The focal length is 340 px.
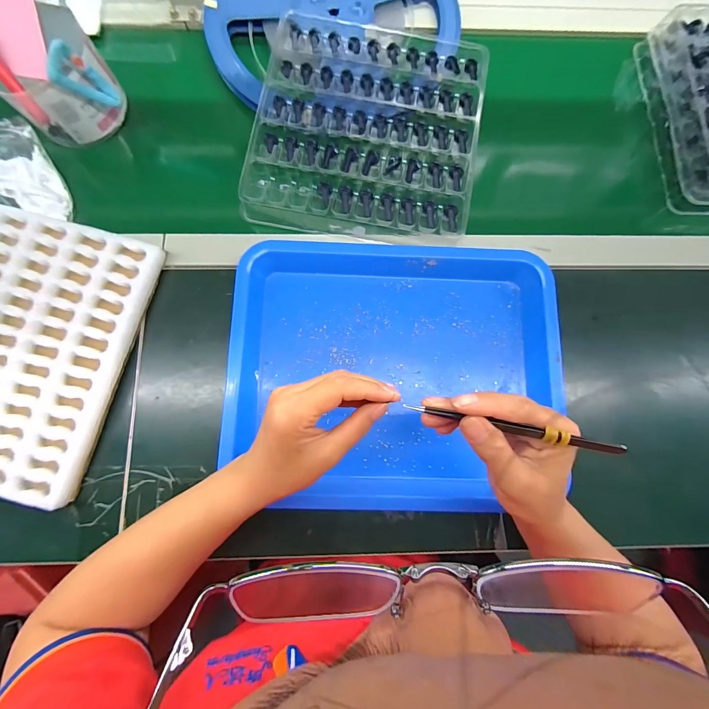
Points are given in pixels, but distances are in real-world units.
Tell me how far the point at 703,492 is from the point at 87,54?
2.665 feet

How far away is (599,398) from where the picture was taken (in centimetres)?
46.0

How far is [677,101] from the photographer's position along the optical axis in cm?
41.6

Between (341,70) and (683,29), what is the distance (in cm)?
43.2

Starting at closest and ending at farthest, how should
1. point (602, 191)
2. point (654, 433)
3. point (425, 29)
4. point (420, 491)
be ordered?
1. point (420, 491)
2. point (654, 433)
3. point (425, 29)
4. point (602, 191)

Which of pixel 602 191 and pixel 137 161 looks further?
pixel 602 191

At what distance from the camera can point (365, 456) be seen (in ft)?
1.138

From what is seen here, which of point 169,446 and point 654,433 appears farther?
point 654,433

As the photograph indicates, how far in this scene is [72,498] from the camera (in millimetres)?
328

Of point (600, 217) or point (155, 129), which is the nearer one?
point (155, 129)

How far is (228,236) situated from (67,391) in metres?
0.240

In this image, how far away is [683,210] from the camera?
41.5cm

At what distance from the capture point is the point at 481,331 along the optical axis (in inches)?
14.77

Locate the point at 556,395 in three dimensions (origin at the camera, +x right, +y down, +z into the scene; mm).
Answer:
(202, 41, 338)

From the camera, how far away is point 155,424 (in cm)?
35.0

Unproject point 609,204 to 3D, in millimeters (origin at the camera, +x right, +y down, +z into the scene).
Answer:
(557, -327, 743)

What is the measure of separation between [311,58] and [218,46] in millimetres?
120

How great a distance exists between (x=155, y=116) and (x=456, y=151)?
1.880 feet

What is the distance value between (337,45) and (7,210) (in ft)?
1.362

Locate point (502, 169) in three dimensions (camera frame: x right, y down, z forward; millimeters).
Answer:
(376, -470, 865)

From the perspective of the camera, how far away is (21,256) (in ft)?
1.170

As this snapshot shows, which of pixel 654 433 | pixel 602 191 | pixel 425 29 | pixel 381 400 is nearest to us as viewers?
pixel 381 400

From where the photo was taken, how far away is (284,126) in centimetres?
38.6
